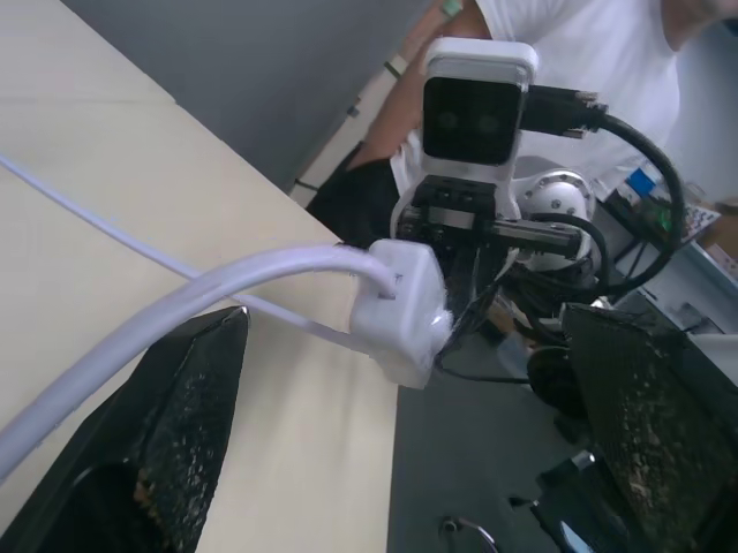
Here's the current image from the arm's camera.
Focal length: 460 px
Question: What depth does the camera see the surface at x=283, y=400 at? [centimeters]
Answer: That's 30.8 cm.

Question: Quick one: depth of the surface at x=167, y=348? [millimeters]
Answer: Approximately 72 mm.

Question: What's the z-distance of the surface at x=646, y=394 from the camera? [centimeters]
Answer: 7.2 cm.

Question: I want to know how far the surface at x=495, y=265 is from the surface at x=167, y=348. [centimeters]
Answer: Estimated: 15.9 cm.

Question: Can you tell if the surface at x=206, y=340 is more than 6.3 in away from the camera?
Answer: No

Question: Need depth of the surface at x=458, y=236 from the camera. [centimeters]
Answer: The surface at x=458, y=236 sits about 19.7 cm away.

